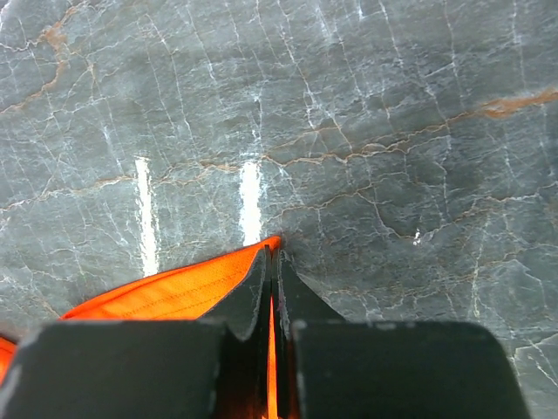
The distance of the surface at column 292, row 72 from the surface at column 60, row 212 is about 14.7 cm.
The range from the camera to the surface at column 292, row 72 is 13.1 cm.
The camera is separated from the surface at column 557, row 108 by 11.0 cm.
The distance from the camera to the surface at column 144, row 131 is 15.7 cm.
